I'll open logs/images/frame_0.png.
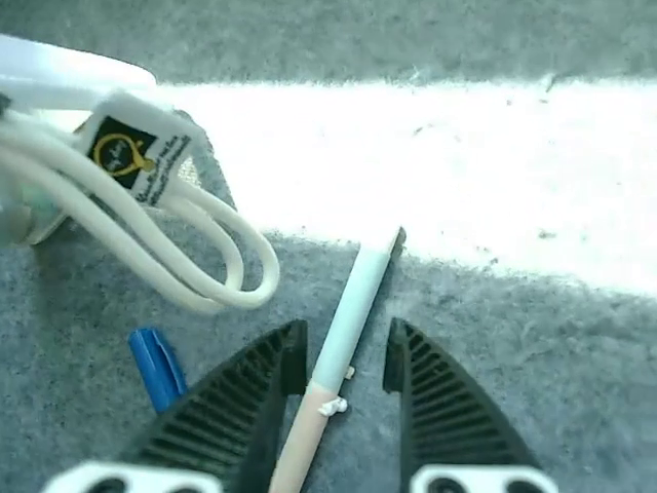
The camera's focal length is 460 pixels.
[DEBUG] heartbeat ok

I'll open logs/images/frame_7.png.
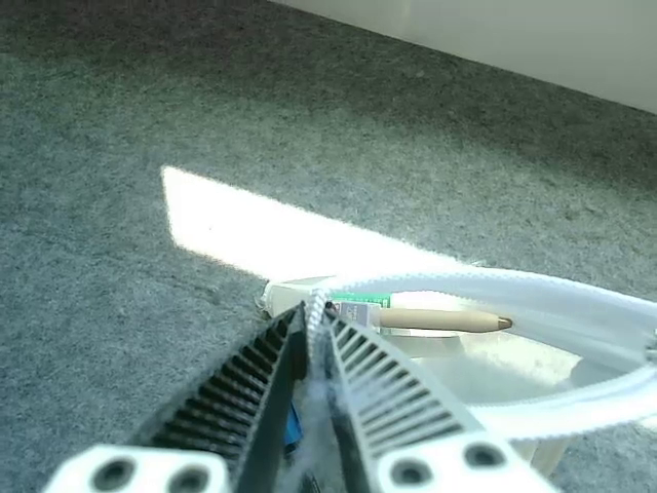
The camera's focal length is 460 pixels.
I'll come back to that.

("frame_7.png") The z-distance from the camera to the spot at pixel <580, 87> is 43 centimetres.
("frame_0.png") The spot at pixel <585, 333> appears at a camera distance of 16 centimetres.
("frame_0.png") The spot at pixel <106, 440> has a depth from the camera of 22 centimetres.
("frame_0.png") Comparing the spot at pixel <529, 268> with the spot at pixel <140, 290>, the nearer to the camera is the spot at pixel <529, 268>.
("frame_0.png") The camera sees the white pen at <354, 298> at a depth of 18 centimetres.
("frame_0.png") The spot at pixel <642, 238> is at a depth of 16 centimetres.
